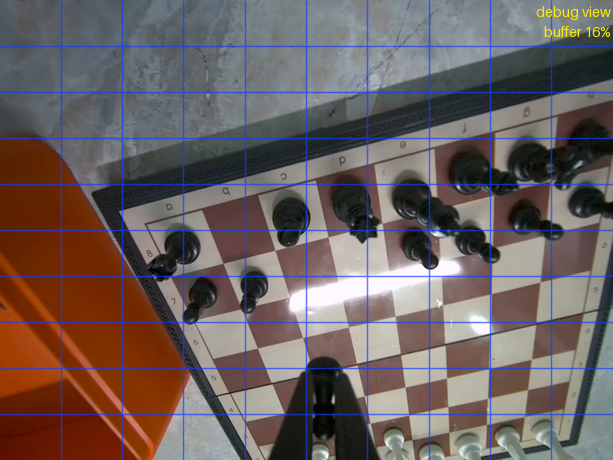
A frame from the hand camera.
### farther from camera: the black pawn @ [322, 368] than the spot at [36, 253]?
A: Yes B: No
B

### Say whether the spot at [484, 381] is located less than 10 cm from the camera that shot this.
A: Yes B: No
B

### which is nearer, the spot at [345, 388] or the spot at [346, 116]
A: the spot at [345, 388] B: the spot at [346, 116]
A

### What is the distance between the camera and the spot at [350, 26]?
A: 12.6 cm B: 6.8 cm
A

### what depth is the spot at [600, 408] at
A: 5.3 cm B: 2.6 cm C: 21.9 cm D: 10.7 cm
C

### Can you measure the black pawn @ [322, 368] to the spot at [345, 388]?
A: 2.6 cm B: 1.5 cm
B

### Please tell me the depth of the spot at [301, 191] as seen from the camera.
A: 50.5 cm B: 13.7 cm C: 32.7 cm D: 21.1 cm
B

